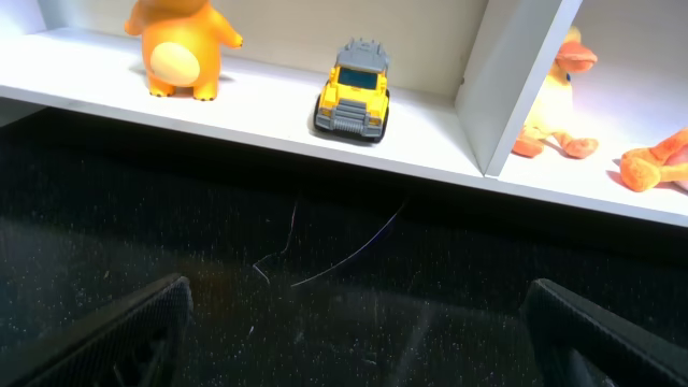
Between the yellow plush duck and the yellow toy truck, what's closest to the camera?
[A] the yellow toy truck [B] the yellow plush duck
A

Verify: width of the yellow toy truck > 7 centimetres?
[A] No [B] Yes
A

